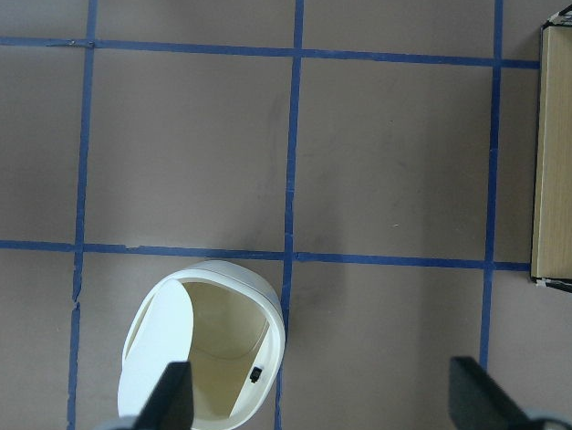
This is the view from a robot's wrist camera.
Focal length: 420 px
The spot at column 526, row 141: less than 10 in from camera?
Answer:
no
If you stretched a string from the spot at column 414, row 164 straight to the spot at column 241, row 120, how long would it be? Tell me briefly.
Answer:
About 8.2 in.
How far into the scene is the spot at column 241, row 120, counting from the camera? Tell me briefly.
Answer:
19.3 in from the camera.
